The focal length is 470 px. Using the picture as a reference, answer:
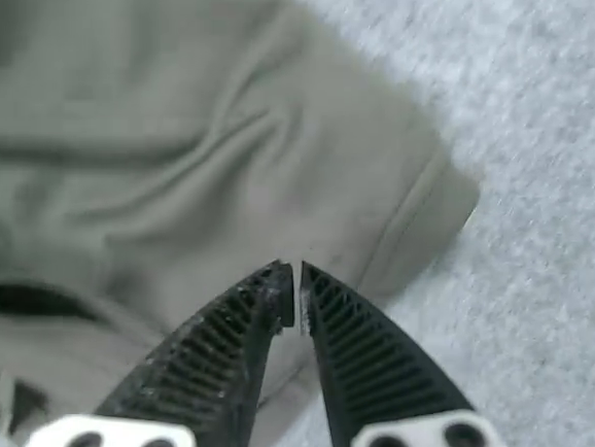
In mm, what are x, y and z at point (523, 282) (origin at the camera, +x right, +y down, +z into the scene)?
(104, 27, 214)

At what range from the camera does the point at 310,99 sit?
190mm

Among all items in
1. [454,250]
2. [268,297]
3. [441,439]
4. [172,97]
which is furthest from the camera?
[454,250]

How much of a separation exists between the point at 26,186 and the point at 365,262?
0.136 metres

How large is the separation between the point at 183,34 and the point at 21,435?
17.1 cm

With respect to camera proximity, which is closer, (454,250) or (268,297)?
(268,297)

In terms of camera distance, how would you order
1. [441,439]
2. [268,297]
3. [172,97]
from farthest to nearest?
[172,97] → [268,297] → [441,439]

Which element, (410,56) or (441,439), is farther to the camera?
(410,56)

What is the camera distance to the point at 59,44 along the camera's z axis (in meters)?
0.176

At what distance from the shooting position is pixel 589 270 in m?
0.219

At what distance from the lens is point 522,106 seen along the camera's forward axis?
0.203m

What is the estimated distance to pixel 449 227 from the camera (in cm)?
20.2

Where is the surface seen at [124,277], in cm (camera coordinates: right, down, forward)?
(-7.0, 2.2, 18.9)

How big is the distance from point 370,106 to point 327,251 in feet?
0.206

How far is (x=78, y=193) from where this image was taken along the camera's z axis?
0.603 feet

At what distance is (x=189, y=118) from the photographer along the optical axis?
0.606ft

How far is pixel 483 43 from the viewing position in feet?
0.647

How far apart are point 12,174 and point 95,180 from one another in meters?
0.030

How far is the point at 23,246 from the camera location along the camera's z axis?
182mm

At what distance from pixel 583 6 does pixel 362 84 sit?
0.104 m

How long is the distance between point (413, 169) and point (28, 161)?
0.152 metres

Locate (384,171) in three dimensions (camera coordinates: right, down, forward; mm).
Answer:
(37, -22, 196)
